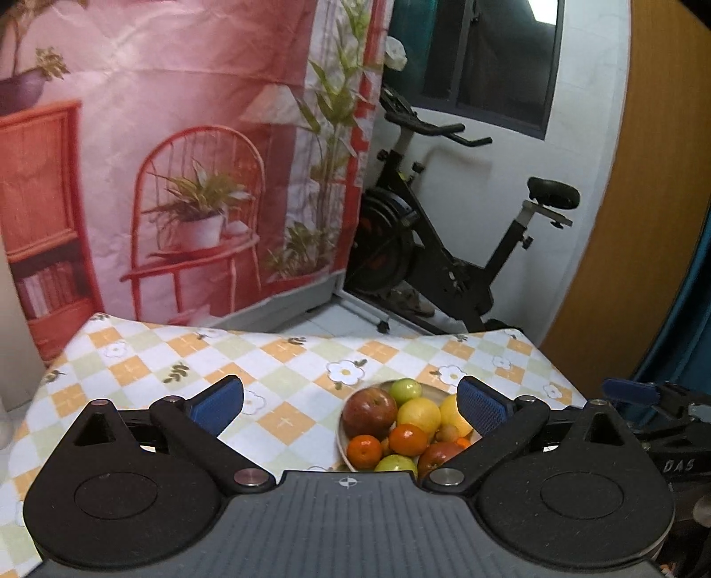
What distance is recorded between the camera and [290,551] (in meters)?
0.041

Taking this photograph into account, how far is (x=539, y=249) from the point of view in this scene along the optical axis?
128.8cm

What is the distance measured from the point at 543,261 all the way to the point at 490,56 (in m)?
1.031

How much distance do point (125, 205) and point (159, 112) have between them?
0.227 metres

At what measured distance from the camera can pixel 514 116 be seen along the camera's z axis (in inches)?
48.02

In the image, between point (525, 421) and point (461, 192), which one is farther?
point (461, 192)

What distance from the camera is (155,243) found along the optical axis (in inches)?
28.56

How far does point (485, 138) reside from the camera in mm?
1188

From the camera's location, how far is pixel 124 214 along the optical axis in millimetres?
621

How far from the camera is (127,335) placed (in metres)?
0.472

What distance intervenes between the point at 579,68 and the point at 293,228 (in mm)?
1394

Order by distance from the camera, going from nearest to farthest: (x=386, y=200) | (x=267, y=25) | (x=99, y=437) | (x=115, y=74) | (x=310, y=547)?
(x=310, y=547) → (x=99, y=437) → (x=115, y=74) → (x=267, y=25) → (x=386, y=200)

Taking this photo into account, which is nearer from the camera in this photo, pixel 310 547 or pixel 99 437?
pixel 310 547

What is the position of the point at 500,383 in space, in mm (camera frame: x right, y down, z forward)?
(260, 141, 516)

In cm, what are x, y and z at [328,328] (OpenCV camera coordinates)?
(-8.7, 11.7, 142.0)

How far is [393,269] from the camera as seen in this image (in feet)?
4.789

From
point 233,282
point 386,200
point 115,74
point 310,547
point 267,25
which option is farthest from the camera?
point 386,200

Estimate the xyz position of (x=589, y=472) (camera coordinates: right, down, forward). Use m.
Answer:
(0.052, 0.037, 0.051)

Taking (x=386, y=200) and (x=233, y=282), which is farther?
(x=386, y=200)

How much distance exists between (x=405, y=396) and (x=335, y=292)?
1.150m

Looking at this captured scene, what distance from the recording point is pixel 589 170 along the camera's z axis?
1.030 metres

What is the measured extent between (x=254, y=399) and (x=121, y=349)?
0.803 ft

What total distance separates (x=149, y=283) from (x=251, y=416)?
0.574m
